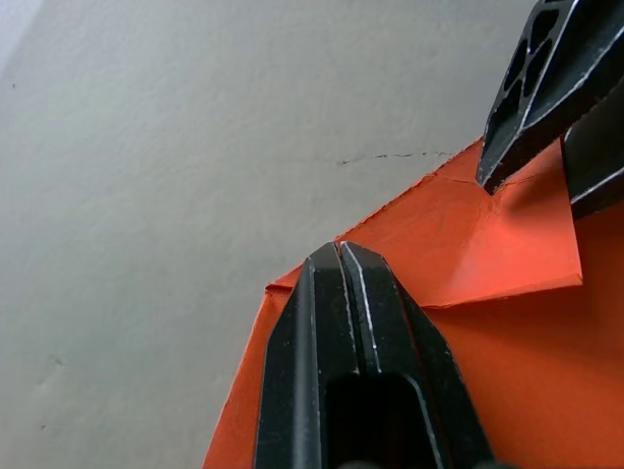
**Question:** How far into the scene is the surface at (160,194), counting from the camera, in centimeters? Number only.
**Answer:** 12.3

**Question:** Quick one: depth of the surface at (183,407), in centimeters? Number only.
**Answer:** 9.5

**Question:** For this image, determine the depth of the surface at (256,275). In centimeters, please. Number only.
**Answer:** 10.8

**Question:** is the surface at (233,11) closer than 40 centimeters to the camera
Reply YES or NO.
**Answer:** YES

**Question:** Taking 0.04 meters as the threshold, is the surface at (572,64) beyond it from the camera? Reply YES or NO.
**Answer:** YES

